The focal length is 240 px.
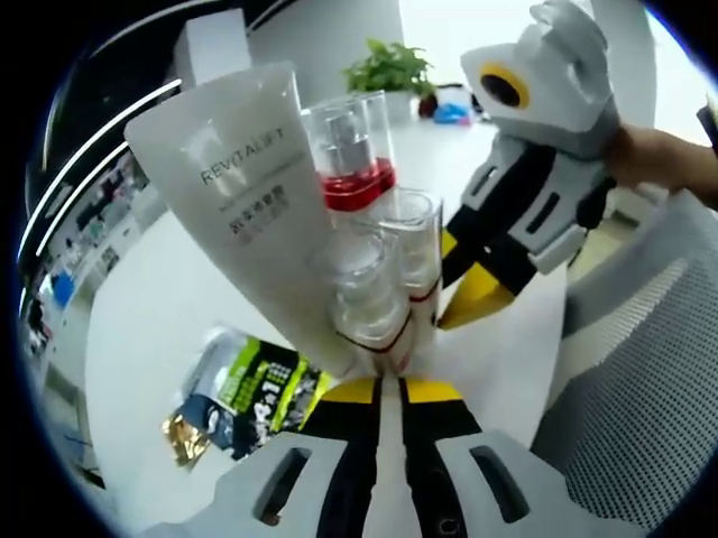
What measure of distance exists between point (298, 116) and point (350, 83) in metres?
0.951

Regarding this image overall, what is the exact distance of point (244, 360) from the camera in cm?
18.1

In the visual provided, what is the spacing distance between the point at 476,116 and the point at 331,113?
2.947ft

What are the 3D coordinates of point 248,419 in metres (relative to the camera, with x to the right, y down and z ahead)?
(-0.106, 0.115, 0.142)

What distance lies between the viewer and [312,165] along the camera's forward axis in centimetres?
7.6

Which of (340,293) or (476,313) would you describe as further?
(476,313)

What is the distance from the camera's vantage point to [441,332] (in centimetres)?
18.1

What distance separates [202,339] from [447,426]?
0.265 m

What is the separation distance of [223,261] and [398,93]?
2.929 ft

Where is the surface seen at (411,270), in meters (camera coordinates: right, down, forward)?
(0.012, -0.002, 0.096)

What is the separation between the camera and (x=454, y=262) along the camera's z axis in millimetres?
147

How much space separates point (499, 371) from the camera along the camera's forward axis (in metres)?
0.150

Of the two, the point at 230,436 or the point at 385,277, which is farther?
the point at 230,436

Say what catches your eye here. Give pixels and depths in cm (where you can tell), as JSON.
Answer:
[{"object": "white tube", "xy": [252, 213], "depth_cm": 6.2}, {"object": "snack packet", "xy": [241, 399], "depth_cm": 15.4}, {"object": "small clear-capped bottle", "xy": [365, 294]}]

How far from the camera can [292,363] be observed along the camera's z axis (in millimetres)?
176

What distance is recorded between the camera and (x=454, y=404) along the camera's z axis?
0.075 m

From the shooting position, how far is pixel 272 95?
0.054 meters

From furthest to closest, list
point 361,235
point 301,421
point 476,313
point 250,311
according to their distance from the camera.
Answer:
point 250,311, point 301,421, point 476,313, point 361,235
